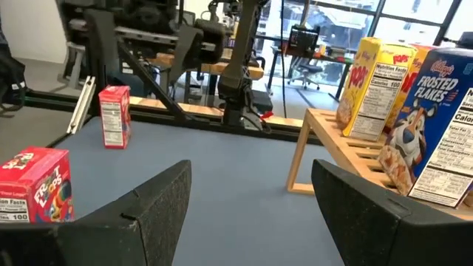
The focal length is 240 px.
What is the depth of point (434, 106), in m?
0.195
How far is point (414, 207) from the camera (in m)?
0.065
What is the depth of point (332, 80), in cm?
450.2
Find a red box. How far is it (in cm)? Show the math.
Pixel: (114, 96)
Opposite edges: (113, 85), (116, 147)
Size in pixels = sqrt((116 - 113)^2 + (147 - 85)^2) = 62 px
True size: about 12.9 cm
Depth = focal length * true size / size in pixels = 240 * 12.9 / 62 = 49.9 cm
